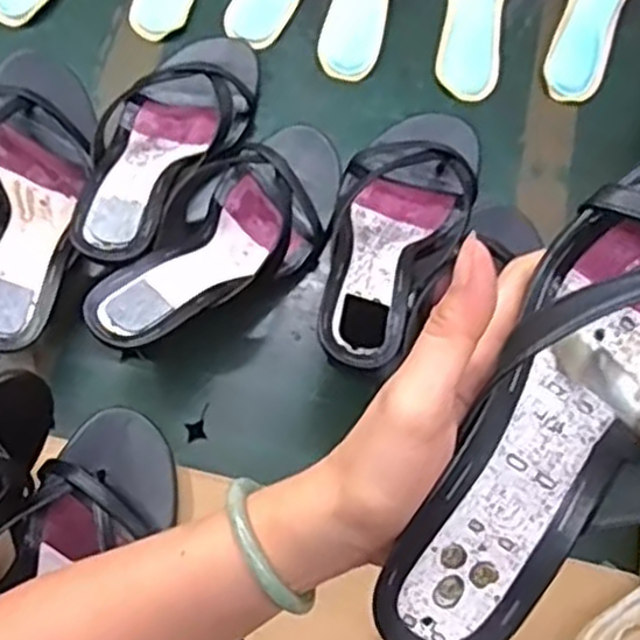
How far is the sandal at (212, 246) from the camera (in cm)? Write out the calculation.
Edge pixels: (86, 297), (340, 175)
Actual span ≈ 19.5 cm
Apparent span = sqrt((340 - 86)^2 + (297 - 175)^2) = 282 px
Focal length ≈ 810 px
Distance = focal length * actual span / apparent span = 810 * 19.5 / 282 = 56.0 cm
